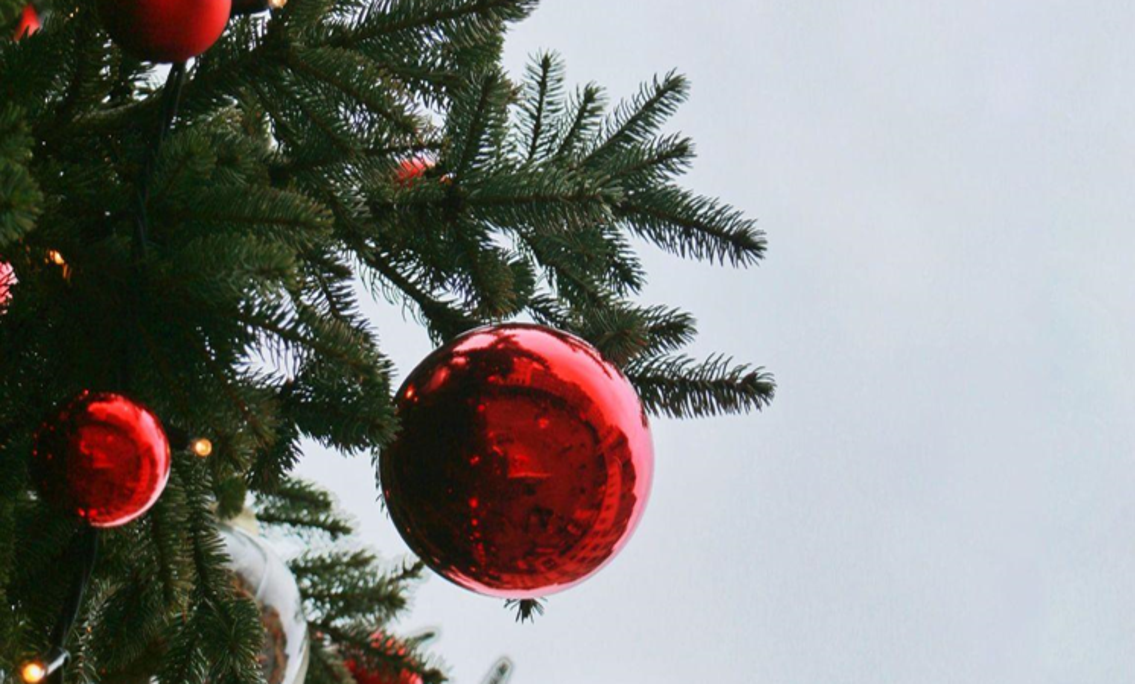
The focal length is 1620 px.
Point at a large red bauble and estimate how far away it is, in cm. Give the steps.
Position in the image: (518, 461)
Endpoints: (484, 592), (551, 330)
Size in the image = sqrt((551 - 484)**2 + (592 - 330)**2) = 270 px
Physical size ~ 13.8 cm
Depth = focal length * physical size / size in the image = 1620 * 13.8 / 270 = 82.8 cm
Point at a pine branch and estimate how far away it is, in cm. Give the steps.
Position in the image: (700, 386)
Endpoints: (630, 380), (775, 391)
Size in the image = sqrt((775 - 630)**2 + (391 - 380)**2) = 145 px
Physical size ~ 8.6 cm
Depth = focal length * physical size / size in the image = 1620 * 8.6 / 145 = 96.1 cm
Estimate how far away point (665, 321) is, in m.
1.012
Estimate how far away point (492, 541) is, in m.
0.824
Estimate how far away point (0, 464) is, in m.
0.822
